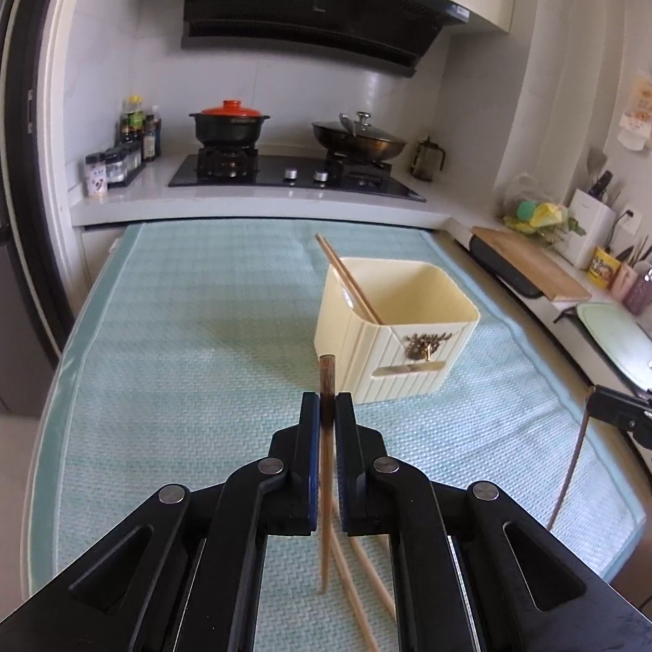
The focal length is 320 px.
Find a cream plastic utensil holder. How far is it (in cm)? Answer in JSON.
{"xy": [414, 296], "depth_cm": 43.6}
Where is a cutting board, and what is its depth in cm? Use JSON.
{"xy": [521, 252], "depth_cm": 70.0}
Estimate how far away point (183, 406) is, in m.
0.329
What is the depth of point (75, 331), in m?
0.378
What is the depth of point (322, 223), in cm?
76.3
